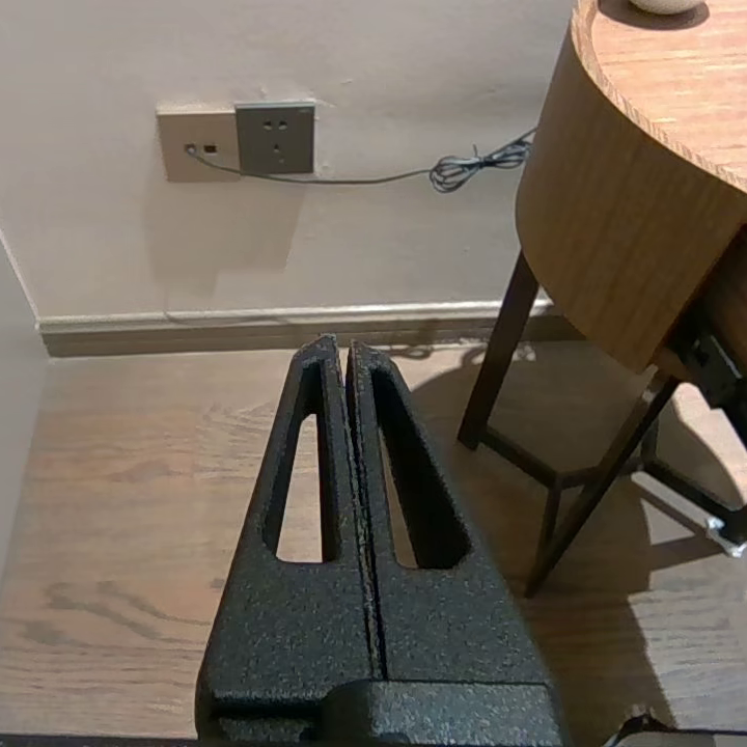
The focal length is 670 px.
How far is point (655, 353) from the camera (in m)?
0.448
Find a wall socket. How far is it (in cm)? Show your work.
Position in the image: (256, 138)
Edge pixels: (161, 147), (314, 137)
Size in the image = √((314 - 161)² + (147 - 137)²) = 153 px
Physical size ≈ 17.5 cm
Depth = focal length · physical size / size in the image = 670 · 17.5 / 153 = 76.6 cm
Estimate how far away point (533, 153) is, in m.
0.508
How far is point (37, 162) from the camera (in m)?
0.774
